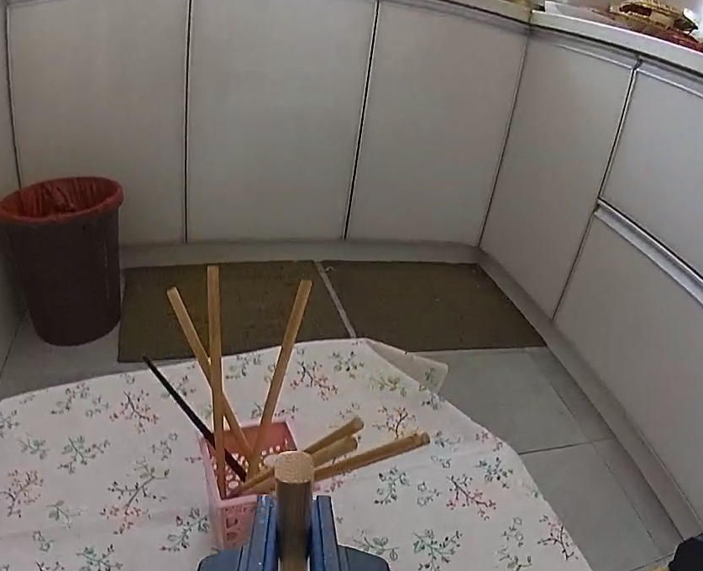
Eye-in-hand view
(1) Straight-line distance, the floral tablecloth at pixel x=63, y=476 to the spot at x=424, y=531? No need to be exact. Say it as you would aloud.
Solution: Fourteen inches
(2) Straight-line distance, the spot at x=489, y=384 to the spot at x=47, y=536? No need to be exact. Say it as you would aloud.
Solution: Thirty-six inches
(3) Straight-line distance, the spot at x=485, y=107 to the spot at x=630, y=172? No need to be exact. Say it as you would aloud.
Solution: Eighteen inches
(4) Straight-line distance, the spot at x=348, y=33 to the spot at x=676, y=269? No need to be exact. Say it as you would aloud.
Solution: Thirty-two inches
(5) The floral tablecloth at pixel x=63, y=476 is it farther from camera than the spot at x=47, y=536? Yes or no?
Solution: Yes
